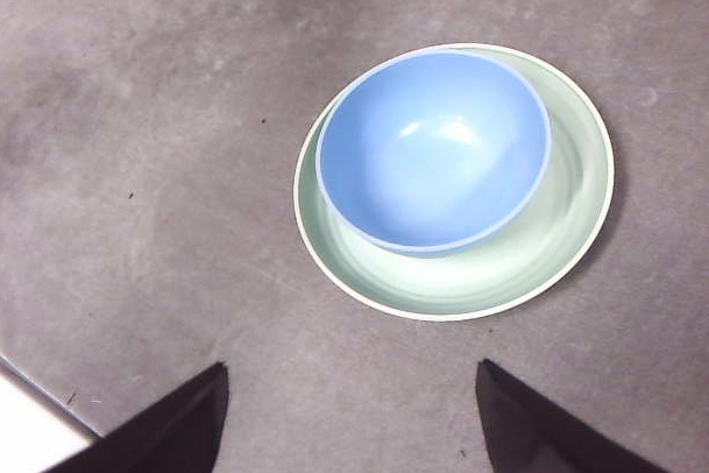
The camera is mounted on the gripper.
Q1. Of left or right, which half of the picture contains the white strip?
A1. left

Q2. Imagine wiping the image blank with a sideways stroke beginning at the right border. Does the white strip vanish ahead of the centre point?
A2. no

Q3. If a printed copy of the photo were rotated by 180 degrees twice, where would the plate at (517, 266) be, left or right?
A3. right

